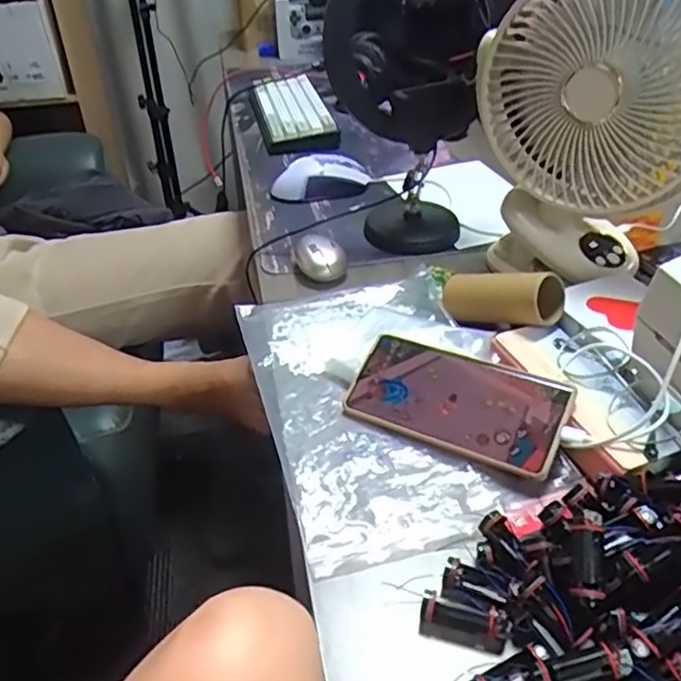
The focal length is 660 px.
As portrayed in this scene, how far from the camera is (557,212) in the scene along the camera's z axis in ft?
2.11

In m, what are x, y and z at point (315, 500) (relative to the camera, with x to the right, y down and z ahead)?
(-0.017, 0.110, 0.454)

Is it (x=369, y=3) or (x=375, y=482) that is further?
(x=369, y=3)

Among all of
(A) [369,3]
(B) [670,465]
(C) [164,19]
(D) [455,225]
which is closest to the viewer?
(B) [670,465]

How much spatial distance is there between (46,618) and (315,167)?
77.6 centimetres

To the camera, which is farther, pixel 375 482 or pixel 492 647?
pixel 375 482

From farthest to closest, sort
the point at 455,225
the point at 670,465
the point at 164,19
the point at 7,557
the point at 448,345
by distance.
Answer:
1. the point at 164,19
2. the point at 7,557
3. the point at 455,225
4. the point at 448,345
5. the point at 670,465

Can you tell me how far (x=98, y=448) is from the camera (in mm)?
1007

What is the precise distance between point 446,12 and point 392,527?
0.99m

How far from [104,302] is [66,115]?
2.984 ft

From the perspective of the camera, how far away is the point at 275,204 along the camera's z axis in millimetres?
826

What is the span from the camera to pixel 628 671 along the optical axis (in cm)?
32.9

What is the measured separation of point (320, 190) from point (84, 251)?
498 mm

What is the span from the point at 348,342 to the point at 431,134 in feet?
0.80

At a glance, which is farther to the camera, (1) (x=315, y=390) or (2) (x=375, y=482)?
(1) (x=315, y=390)

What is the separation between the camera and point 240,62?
4.710 feet

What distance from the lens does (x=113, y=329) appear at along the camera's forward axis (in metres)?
1.10

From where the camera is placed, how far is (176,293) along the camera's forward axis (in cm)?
107.3

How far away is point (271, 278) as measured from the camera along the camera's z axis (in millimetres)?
711

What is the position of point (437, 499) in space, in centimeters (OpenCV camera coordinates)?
(6.6, 10.9, 45.0)

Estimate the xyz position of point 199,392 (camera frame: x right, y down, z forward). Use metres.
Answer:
(-0.175, 0.064, 0.813)

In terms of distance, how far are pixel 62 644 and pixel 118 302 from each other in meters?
0.54

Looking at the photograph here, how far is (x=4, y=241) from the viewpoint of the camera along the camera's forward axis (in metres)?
1.19
